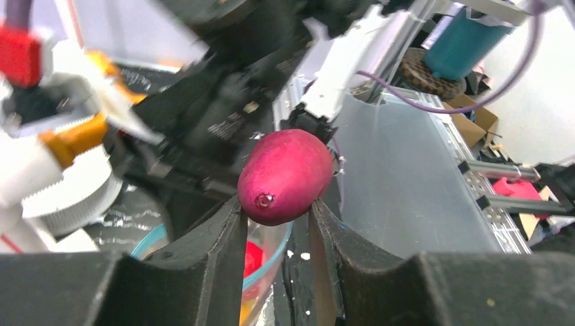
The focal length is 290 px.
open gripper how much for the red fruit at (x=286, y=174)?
Probably around 4.0 cm.
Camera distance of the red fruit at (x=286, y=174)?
The camera is 10.6 cm from the red fruit at (x=286, y=174).
